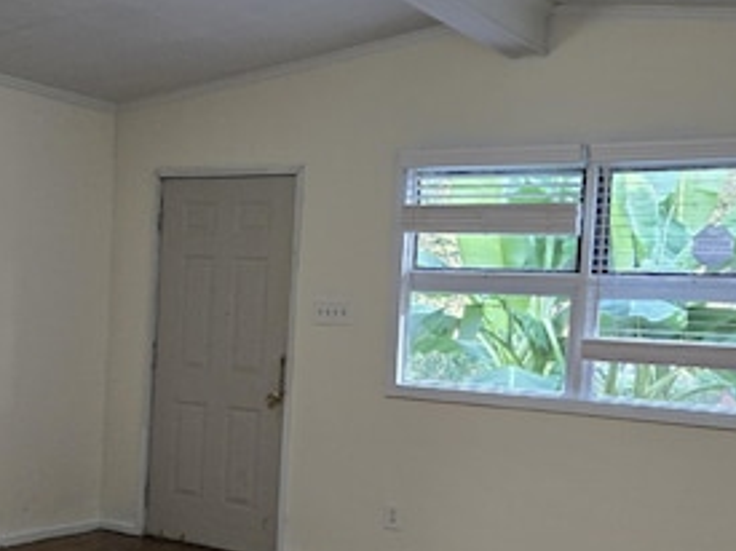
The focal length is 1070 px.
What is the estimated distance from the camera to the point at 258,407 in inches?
220

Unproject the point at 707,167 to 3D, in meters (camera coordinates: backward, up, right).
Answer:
(-4.59, 0.44, 1.40)

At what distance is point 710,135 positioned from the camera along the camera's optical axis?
4.55 meters

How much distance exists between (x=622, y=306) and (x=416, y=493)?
131 centimetres

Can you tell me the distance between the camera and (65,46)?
4991 mm

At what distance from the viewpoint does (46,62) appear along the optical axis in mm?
5221

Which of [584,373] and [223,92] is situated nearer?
[584,373]

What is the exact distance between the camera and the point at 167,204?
599 centimetres

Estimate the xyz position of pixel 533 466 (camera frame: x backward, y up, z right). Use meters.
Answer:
(-4.81, -0.87, 0.74)

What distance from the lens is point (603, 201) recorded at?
4.78 meters

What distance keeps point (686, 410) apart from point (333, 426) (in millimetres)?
1723

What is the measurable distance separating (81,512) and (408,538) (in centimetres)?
203

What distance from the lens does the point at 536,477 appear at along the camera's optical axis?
480cm

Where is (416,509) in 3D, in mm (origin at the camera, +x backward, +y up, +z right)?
(-5083, -1129, 228)

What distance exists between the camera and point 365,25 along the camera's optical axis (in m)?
5.06

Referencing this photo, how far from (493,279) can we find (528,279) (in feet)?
0.56

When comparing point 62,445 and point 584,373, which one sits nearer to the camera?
point 584,373

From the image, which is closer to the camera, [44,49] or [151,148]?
[44,49]

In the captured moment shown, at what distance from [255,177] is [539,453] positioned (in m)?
2.09

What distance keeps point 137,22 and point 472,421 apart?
92.4 inches

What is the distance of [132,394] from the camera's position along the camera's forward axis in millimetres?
6020
